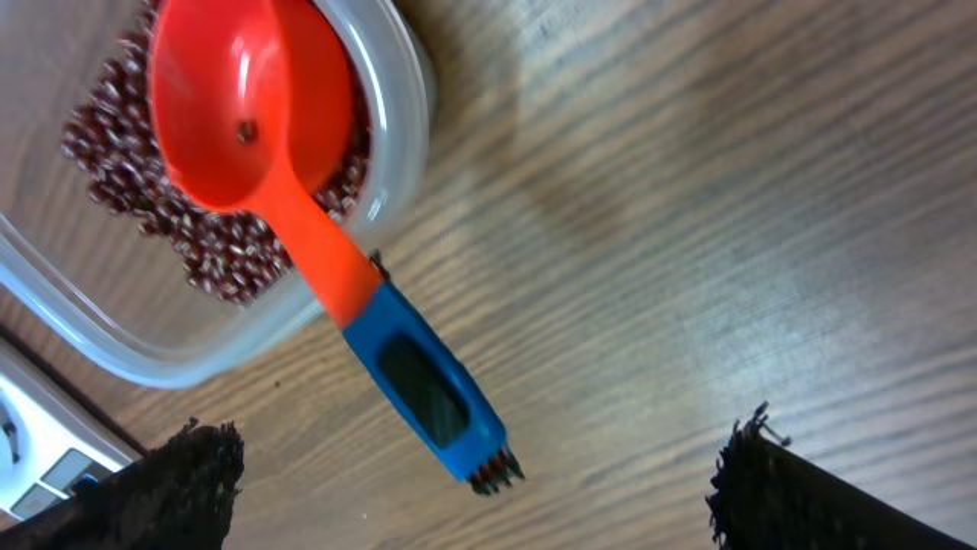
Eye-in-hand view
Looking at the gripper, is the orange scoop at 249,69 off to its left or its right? Should be left.
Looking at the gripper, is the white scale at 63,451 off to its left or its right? Should be left.
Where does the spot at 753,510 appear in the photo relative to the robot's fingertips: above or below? The spot at 753,510 appears below the robot's fingertips in the photo.
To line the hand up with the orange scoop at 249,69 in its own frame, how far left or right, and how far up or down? You'd move 70 millimetres to the left and 65 millimetres up.
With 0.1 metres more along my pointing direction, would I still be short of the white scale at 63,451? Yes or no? yes
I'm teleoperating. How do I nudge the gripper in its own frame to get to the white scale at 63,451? The TCP reaches the white scale at 63,451 after a tool-frame translation of 265 millimetres to the left, 159 millimetres down and 160 millimetres forward.
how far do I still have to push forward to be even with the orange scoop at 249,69 86 millimetres ahead.
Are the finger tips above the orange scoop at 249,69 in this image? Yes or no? No.
